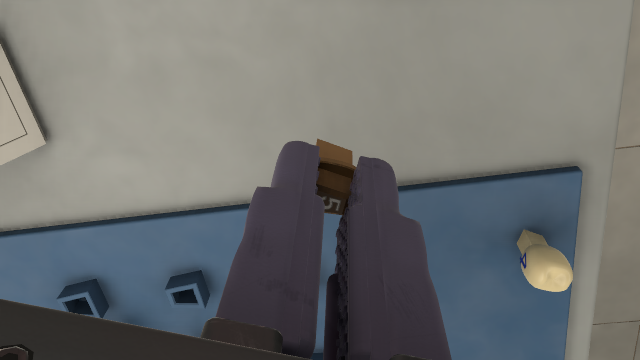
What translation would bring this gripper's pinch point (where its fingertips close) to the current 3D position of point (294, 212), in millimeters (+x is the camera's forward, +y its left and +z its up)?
(-42, 8, -4)

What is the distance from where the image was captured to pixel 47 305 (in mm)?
339

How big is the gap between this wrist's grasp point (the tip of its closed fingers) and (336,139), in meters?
0.13

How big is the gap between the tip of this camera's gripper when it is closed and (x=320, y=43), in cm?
12.4

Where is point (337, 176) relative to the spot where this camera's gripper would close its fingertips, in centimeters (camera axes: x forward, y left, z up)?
(-0.2, -0.3, 0.4)

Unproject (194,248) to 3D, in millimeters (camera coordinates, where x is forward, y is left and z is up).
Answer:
(311, 76, -42)

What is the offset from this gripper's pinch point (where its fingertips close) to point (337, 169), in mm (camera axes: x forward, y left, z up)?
(-1, -3, 6)

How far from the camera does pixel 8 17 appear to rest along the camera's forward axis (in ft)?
0.84

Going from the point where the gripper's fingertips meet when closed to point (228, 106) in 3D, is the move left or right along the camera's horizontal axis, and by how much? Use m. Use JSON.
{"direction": "left", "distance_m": 0.052}

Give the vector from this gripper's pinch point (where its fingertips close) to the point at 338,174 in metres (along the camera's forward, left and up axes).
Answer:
(0.000, -0.003, 0.005)

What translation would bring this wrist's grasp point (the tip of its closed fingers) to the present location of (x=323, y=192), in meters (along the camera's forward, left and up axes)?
(-0.010, 0.002, 0.000)

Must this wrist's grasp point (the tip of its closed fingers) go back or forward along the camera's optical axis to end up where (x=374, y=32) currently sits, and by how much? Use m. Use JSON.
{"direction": "forward", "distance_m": 0.097}

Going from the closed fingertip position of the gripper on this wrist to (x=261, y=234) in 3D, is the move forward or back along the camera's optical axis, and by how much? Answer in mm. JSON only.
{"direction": "back", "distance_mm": 50}

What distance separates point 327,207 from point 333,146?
0.097ft

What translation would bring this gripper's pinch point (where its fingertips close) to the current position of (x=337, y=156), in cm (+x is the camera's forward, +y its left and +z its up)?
(1.0, -0.3, 1.1)

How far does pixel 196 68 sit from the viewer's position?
0.26 m

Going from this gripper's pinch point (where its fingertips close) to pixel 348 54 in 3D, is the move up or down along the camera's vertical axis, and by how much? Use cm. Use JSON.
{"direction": "up", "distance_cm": 6.6}

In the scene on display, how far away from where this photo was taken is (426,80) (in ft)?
0.86
